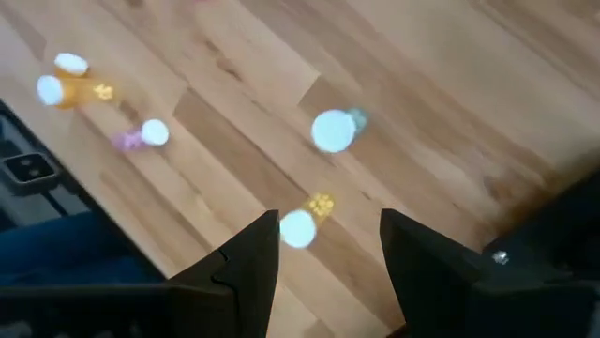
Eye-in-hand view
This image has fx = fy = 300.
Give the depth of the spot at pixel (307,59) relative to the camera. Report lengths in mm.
250 mm
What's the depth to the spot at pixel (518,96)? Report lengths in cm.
20.5 cm
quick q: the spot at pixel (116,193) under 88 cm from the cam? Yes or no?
Yes
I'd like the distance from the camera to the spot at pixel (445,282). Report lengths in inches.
2.6 in
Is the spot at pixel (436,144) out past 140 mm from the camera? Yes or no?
Yes
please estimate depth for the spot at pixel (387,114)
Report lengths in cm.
23.8 cm
